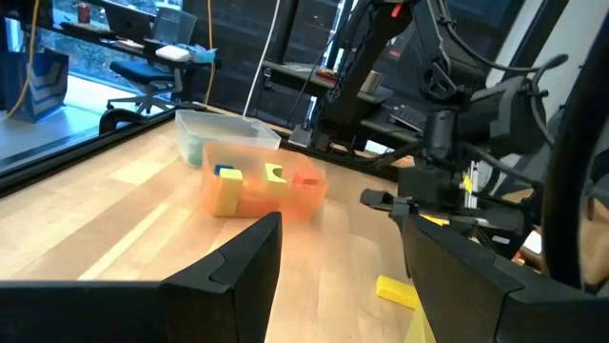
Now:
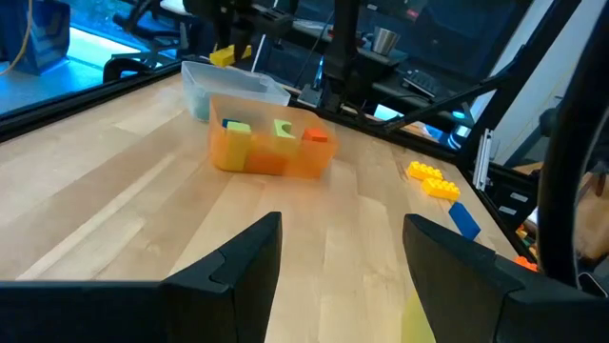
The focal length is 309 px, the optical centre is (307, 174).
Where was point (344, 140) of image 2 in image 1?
[335, 179]
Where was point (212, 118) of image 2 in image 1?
[205, 166]
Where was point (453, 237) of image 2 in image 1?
on the gripper
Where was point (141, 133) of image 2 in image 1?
[135, 183]
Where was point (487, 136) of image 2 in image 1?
[474, 168]
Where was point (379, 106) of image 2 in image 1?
[368, 142]
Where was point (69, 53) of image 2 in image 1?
[66, 100]
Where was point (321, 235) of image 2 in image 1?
[314, 278]
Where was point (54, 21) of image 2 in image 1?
[53, 71]
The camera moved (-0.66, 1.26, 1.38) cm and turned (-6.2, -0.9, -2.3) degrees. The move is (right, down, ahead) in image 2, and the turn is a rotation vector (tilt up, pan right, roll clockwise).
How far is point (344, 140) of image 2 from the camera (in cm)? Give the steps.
Same point in image 1: (335, 179)
Lens distortion: small
Without the rotation = (335, 179) rotated by (6.2, 0.9, 2.3) degrees = (340, 147)
Disparity in y = 147 - 140 = 7 px, too small to triangulate
Depth by eye ≈ 67.8 cm
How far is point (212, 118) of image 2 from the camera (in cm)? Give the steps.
Same point in image 1: (205, 166)
Lens distortion: small
Without the rotation = (205, 166) rotated by (6.2, 0.9, 2.3) degrees = (211, 128)
Disparity in y = 128 - 118 = 10 px
Pixels from centre = 128 - 174 = -46 px
Depth = (focal length * move down - pixels from centre * move ahead) / disparity = (309 * 1.26 - (-46) * 1.38) / 10 = (389.34 - (-63.48)) / 10 = 452.82 / 10 = 45.3 cm
